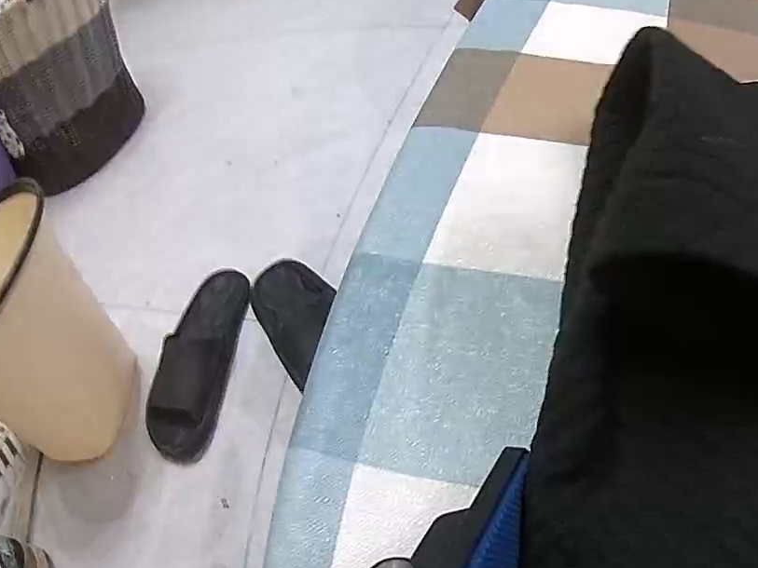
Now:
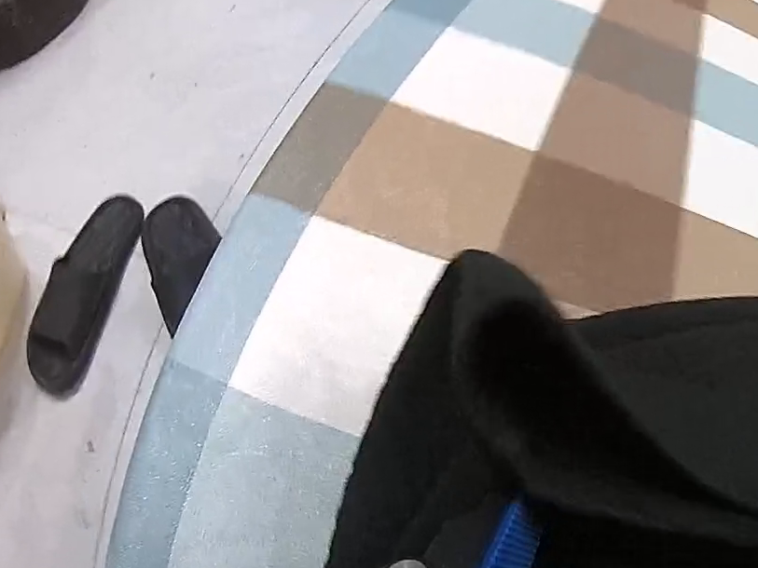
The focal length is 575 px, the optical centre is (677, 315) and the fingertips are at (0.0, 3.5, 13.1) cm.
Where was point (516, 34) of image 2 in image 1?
[611, 0]
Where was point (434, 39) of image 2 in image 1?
[542, 11]
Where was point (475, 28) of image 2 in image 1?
[573, 0]
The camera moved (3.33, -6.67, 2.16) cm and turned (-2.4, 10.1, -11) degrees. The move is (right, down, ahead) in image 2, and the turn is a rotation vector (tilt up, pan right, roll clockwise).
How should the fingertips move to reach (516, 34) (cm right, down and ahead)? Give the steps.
Same point in image 1: (611, 0)
Lens distortion: too large to triangulate
Estimated depth ≈ 28.9 cm
Right of the camera ≈ -9.1 cm
Down from the camera ≈ -15.9 cm
From the fingertips = (right, down, depth) - fingertips = (-9.1, -15.9, 28.9) - (0.0, 3.5, 13.1) = (-9.1, -19.4, 15.8) cm
Between the fingers? no
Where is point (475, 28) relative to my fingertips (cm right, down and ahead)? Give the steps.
Same point in image 1: (573, 0)
Lens distortion: too large to triangulate
Estimated depth ≈ 27.8 cm
Right of the camera ≈ -11.3 cm
Down from the camera ≈ -16.1 cm
From the fingertips = (right, down, depth) - fingertips = (-11.3, -16.1, 27.8) - (0.0, 3.5, 13.1) = (-11.3, -19.6, 14.7) cm
Between the fingers? no
